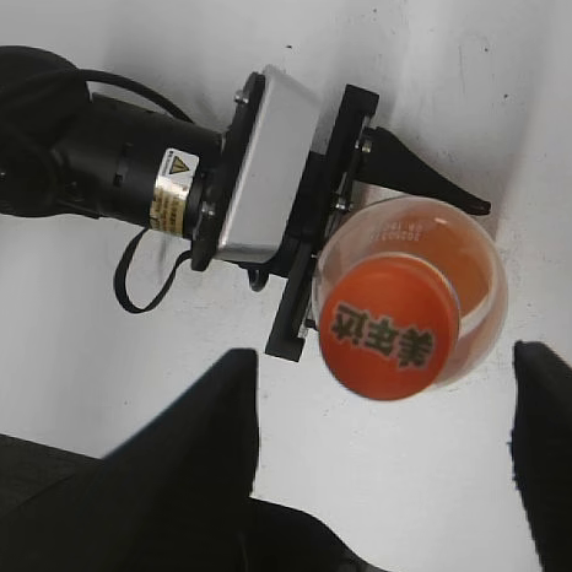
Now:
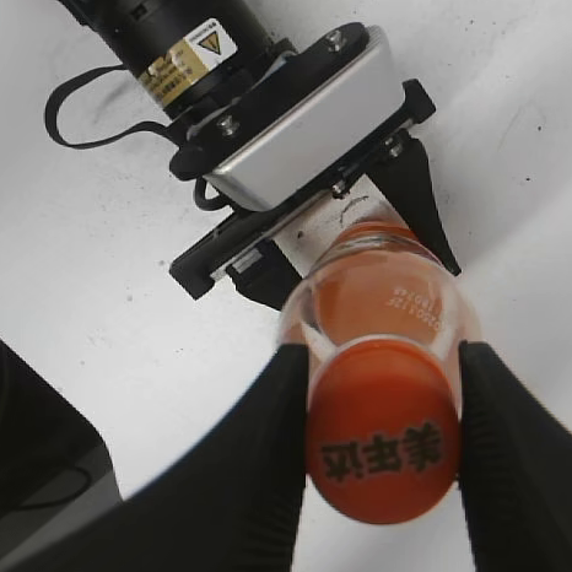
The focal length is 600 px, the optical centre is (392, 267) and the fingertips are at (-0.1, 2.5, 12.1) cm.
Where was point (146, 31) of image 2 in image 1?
[131, 190]
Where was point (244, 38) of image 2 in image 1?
[200, 146]
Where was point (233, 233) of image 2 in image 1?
[291, 291]
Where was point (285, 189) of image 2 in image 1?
[277, 227]
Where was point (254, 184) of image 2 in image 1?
[250, 238]
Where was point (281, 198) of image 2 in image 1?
[280, 235]
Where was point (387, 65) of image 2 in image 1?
[289, 86]
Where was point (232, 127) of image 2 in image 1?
[211, 208]
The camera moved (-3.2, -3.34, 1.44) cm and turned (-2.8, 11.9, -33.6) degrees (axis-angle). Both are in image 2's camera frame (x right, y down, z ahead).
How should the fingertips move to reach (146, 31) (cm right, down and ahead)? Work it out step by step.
Same point in image 1: (131, 190)
Lens distortion: small
Without the rotation = (131, 190) rotated by (2.8, -11.9, 33.6) degrees = (80, -36)
Disparity in y = -36 - 31 = -67 px
Pixels from centre = -36 - 267 = -303 px
Depth = (focal length * move down - pixels from centre * move ahead) / disparity = (600 * (-3.34) - (-303) * 1.44) / (-67) = (-2004 - (-436.32)) / (-67) = -1567.68 / (-67) = 23.4 cm
Right of the camera ≈ -9.4 cm
Down from the camera ≈ -9.1 cm
From the fingertips = (right, down, depth) - fingertips = (-9.4, -9.1, 23.4) - (-0.1, 2.5, 12.1) = (-9.3, -11.6, 11.3) cm
Between the fingers? no
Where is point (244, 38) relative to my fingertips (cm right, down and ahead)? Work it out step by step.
Same point in image 1: (200, 146)
Lens distortion: small
Without the rotation = (200, 146) rotated by (2.8, -11.9, 33.6) degrees = (176, -26)
Disparity in x = 176 - 244 = -68 px
Pixels from centre = 176 - 392 = -216 px
Depth = (focal length * move right - pixels from centre * move ahead) / disparity = (600 * (-3.2) - (-216) * 1.44) / (-68) = (-1920 - (-311.04)) / (-68) = -1608.96 / (-68) = 23.7 cm
Right of the camera = (x - centre x) * depth / focal length = (244 - 392) * 23.7 / 600 = -5.8 cm
Down from the camera = (y - centre y) * depth / focal length = (38 - 267) * 23.7 / 600 = -9.0 cm
From the fingertips = (right, down, depth) - fingertips = (-5.8, -9.0, 23.7) - (-0.1, 2.5, 12.1) = (-5.7, -11.5, 11.6) cm
Between the fingers? no
